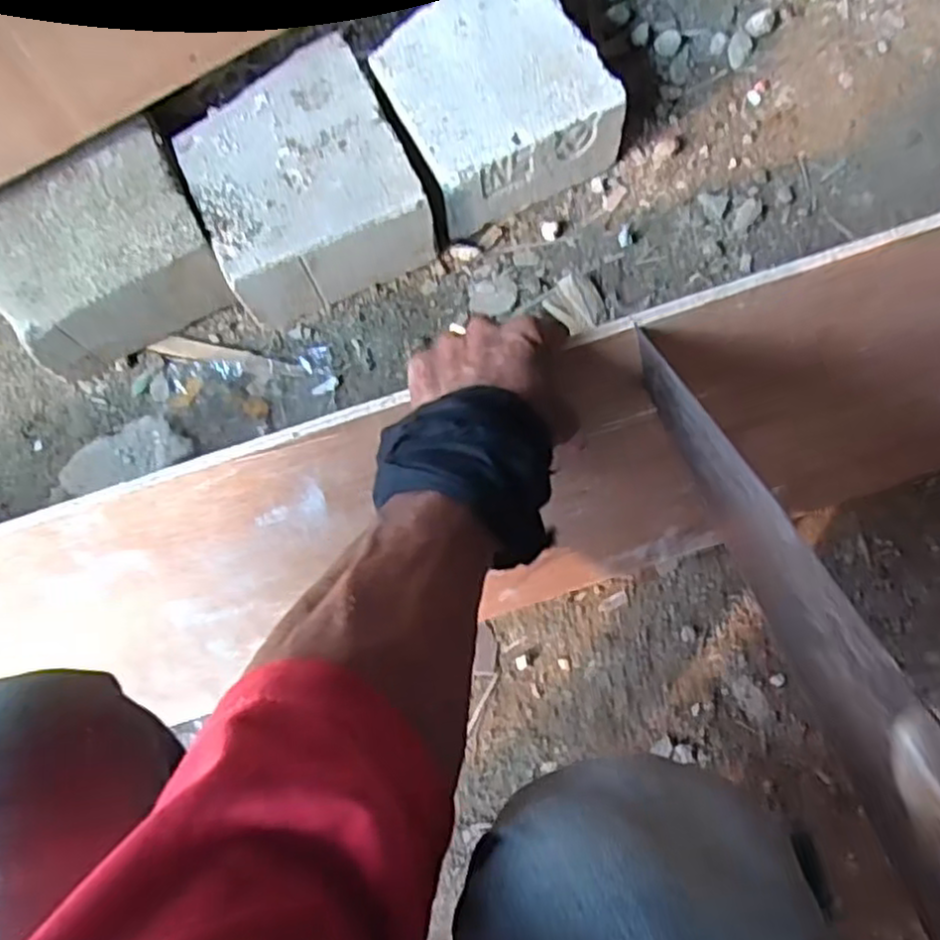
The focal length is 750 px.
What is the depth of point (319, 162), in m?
0.703
